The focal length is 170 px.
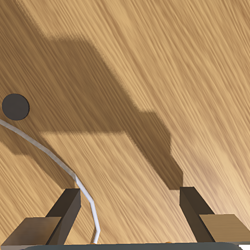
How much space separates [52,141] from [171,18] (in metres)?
0.140

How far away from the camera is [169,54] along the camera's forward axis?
135 mm

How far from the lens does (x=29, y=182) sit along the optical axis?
15.3 centimetres

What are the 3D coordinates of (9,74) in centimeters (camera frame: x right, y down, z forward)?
(-9.5, -4.1, 14.3)

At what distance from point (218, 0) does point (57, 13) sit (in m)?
0.125

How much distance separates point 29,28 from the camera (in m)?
0.138

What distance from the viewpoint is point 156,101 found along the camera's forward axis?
0.140 meters

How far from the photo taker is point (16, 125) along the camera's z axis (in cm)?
14.8

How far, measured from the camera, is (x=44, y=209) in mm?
156

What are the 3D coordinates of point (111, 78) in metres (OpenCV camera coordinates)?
(-0.011, -0.038, 0.140)

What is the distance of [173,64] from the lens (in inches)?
5.36

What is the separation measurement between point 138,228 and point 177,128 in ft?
0.323

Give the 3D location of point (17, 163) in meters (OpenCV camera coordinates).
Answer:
(-0.094, 0.034, 0.152)

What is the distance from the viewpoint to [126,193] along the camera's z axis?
0.495ft

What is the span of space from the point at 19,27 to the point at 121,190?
0.158 meters

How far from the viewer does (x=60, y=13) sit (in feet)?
0.444

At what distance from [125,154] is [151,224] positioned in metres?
0.069

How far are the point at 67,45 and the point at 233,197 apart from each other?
192 mm
